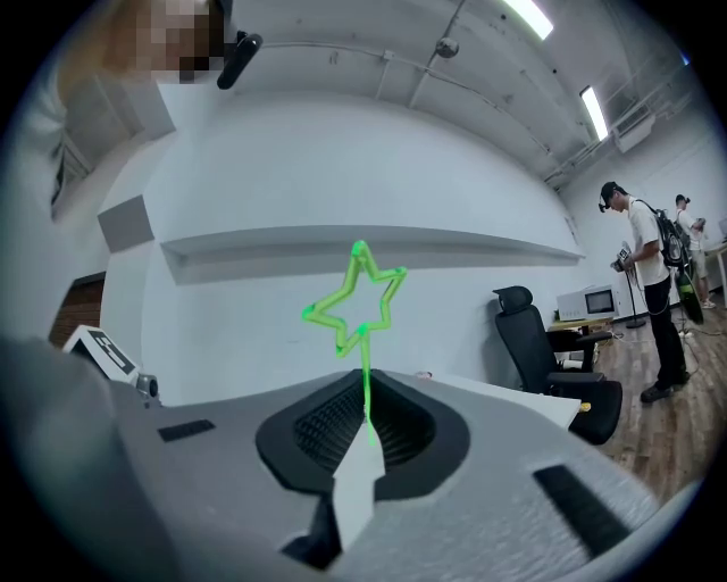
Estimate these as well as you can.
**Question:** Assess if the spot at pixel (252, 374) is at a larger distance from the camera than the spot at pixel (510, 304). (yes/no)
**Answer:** No

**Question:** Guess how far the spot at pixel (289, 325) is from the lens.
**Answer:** I'd say 70.1 cm.

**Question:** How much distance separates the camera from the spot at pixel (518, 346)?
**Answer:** Maybe 72.8 cm.

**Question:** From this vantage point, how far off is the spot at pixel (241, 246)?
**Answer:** About 70.7 cm.

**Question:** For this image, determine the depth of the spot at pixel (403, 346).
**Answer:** Roughly 78.6 cm from the viewpoint.

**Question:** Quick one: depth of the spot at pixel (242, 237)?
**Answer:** It's about 64.2 cm away.

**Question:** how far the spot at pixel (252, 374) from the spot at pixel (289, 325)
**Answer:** My estimate is 26.6 cm.

